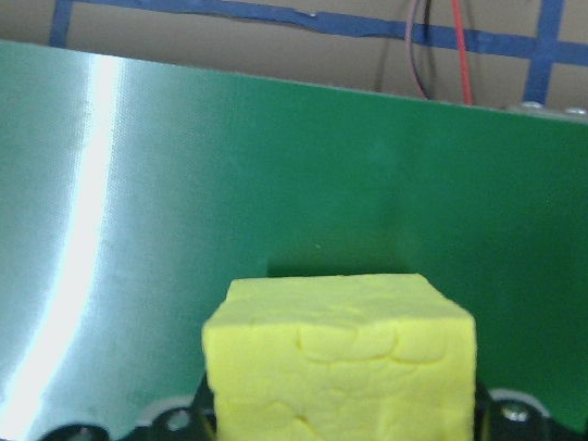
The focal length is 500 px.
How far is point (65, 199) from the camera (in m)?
0.185
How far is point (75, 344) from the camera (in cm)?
18.6
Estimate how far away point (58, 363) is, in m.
0.187
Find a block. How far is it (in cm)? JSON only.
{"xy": [364, 356], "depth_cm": 11.6}
